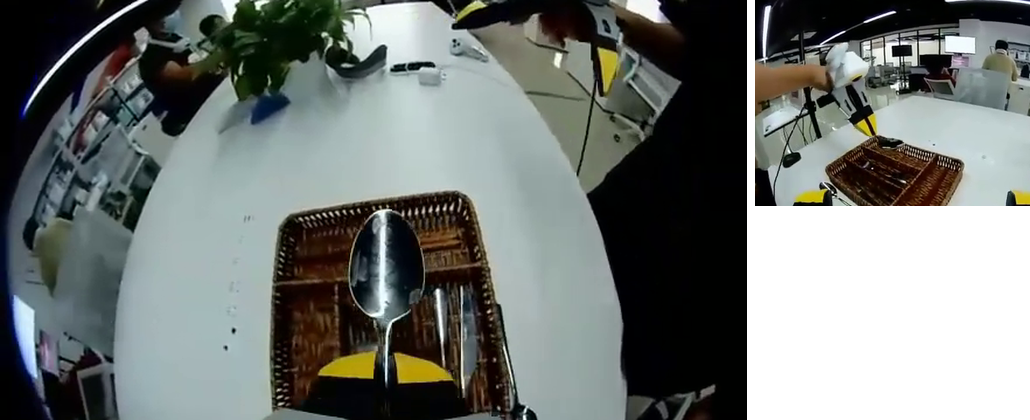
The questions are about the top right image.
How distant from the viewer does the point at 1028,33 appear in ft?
10.09

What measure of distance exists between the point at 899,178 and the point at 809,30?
626.6 centimetres

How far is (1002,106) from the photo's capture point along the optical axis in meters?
0.90

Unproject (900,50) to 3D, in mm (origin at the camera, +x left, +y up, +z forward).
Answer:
(-198, 1616, 4431)

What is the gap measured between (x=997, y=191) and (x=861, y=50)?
730.6cm

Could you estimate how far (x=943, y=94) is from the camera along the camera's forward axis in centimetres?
197.2

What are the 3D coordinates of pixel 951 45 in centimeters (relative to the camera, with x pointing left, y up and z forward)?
(-116.7, 123.2, 283.8)

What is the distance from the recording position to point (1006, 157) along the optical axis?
430mm

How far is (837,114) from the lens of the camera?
354.6cm

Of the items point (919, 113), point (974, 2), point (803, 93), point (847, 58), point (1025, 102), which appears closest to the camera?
point (847, 58)

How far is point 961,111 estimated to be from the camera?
93.1 cm

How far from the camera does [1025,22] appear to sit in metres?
2.93

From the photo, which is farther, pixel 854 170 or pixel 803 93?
pixel 803 93

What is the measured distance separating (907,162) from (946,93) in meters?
1.64

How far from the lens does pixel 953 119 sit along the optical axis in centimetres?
82.1

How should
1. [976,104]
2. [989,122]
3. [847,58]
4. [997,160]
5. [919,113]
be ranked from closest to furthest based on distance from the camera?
[847,58] < [997,160] < [989,122] < [919,113] < [976,104]

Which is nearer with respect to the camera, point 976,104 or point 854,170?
point 854,170

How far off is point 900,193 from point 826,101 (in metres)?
0.28

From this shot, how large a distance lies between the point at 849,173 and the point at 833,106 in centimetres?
423.4

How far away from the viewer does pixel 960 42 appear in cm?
276.2

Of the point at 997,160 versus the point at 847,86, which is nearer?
the point at 847,86

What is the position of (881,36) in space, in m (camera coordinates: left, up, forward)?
(0.561, 2.988, 6.351)

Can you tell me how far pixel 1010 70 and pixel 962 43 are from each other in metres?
1.36
